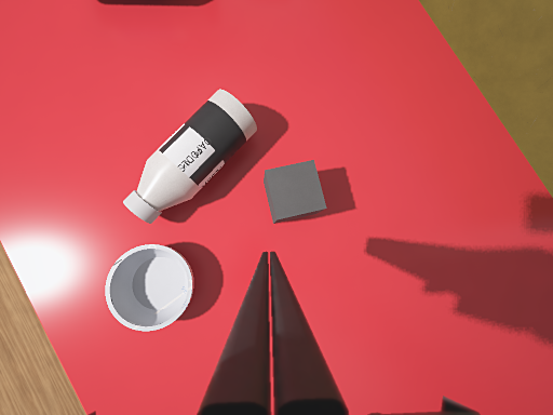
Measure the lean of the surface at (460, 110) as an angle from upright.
90 degrees.
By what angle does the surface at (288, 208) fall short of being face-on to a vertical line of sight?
0 degrees.
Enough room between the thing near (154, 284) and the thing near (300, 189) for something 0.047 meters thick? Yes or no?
Yes.
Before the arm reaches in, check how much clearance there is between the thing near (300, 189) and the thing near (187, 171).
0.035 meters.
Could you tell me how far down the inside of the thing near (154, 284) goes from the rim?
0.024 meters.
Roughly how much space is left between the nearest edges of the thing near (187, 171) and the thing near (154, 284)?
0.018 meters.
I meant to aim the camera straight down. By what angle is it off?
9 degrees.
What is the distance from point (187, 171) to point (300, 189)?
0.097 meters.
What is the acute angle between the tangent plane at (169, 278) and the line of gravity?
90 degrees.
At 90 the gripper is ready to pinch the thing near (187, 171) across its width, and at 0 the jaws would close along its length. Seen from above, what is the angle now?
47 degrees.
